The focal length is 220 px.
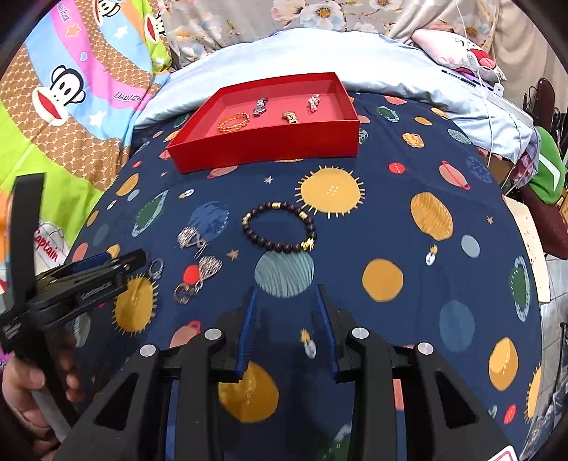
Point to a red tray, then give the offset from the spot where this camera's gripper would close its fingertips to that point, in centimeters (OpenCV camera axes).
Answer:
(270, 149), offset (-1.9, -14.2, 11.5)

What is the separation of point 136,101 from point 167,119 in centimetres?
19.4

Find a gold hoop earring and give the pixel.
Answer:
(156,268)

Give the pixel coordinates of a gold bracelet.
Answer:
[233, 121]

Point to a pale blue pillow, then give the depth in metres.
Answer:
(284, 53), 0.571 metres

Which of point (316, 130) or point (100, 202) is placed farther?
point (100, 202)

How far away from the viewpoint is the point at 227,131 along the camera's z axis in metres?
0.33

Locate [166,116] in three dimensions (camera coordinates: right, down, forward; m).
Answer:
(-0.296, -0.305, 0.428)

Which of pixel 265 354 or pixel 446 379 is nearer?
pixel 446 379

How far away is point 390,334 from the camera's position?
13.7 centimetres

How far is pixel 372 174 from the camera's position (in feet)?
0.74

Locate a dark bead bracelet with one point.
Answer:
(279, 227)

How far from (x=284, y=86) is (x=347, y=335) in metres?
0.45

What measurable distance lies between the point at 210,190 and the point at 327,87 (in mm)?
321

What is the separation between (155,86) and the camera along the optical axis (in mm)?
549

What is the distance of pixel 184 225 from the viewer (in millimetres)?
229

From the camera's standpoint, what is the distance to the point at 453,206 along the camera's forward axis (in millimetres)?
186

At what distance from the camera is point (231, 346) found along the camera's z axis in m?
0.07

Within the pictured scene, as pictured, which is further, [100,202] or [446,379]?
[100,202]

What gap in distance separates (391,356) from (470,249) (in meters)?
0.17

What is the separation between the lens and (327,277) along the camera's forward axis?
17.1 cm

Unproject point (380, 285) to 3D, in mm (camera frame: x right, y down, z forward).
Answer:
(75, 37, 159)
